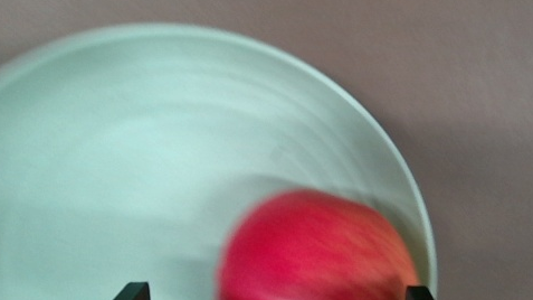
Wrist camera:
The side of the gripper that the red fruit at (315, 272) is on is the right.
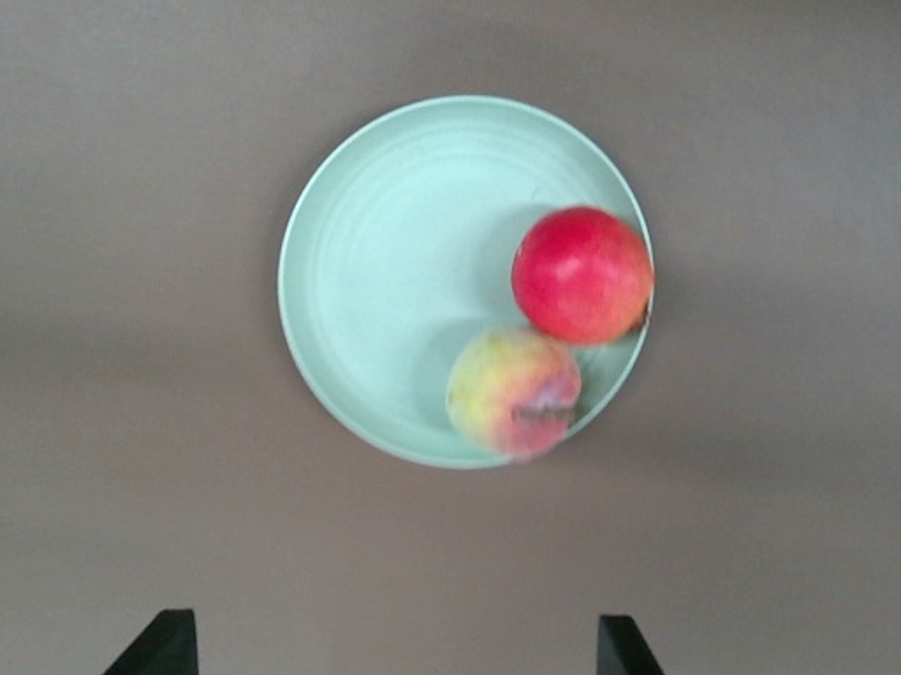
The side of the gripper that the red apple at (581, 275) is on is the right.
